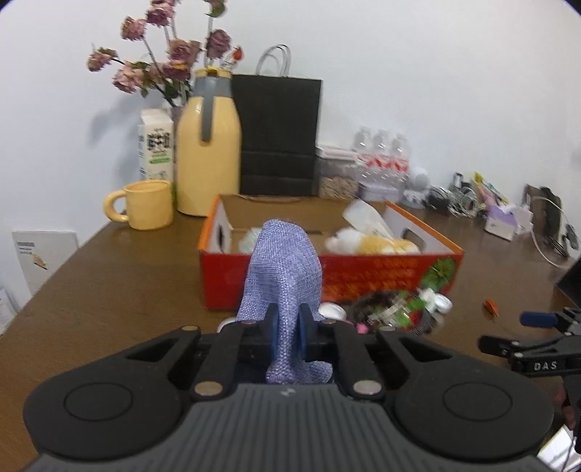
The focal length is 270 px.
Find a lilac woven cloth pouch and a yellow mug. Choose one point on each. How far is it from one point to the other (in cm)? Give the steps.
Lilac woven cloth pouch: pixel (283, 276), depth ≈ 13.8 cm
Yellow mug: pixel (148, 199), depth ≈ 44.7 cm
Offset in the image plane ≈ 27.3 cm
Depth offset = 44.7 − 13.8 = 30.9 cm
Straight-line distance = √(offset in the image plane² + depth offset²) = √(27.3² + 30.9²) = 41.2 cm
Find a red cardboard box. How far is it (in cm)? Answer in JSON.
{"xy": [349, 277], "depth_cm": 29.0}
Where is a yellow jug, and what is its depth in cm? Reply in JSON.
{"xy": [208, 128], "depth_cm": 46.2}
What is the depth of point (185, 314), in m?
0.274
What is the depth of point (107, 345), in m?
0.212
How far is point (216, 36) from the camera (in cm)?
45.9
